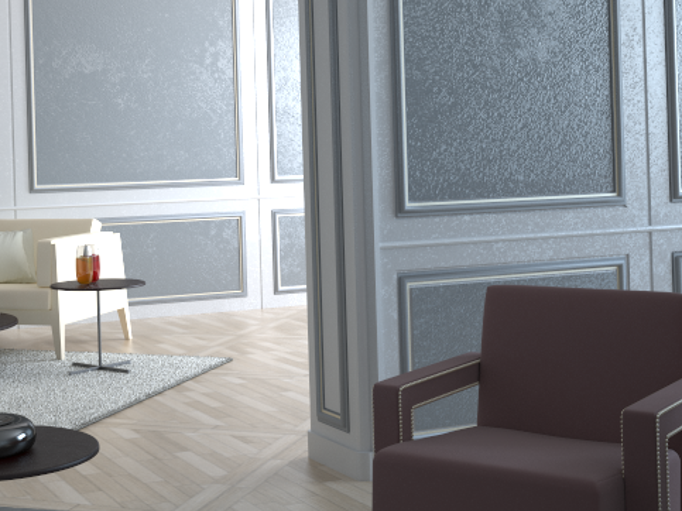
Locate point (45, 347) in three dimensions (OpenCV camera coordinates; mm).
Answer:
(-1446, 457, 6095)

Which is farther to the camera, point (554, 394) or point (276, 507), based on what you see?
point (276, 507)

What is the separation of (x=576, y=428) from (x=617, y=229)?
4.56ft

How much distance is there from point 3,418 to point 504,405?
3.57 feet

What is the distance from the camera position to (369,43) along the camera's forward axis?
354 cm

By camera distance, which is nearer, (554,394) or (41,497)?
(554,394)

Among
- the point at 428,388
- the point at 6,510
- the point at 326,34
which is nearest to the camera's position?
the point at 6,510

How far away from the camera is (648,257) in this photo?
4.08 meters

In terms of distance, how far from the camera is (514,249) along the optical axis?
3825mm

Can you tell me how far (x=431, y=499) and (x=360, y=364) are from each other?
1227mm

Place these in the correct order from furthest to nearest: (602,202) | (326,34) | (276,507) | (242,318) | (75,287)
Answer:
(242,318)
(75,287)
(602,202)
(326,34)
(276,507)

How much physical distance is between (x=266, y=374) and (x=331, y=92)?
6.47 ft

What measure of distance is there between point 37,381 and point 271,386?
3.21 ft

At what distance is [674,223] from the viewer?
4.11 metres

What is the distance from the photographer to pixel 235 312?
7311 mm

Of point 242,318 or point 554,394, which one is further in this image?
point 242,318

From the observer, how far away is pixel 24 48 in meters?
6.68

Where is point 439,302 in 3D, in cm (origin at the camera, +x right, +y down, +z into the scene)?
(28, 13, 371)

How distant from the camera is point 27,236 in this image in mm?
6254

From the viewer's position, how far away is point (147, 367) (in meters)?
5.44

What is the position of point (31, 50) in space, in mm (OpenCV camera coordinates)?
(-1695, -1124, 6694)

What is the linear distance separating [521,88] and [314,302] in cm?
90

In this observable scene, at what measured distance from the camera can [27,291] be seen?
18.7 ft
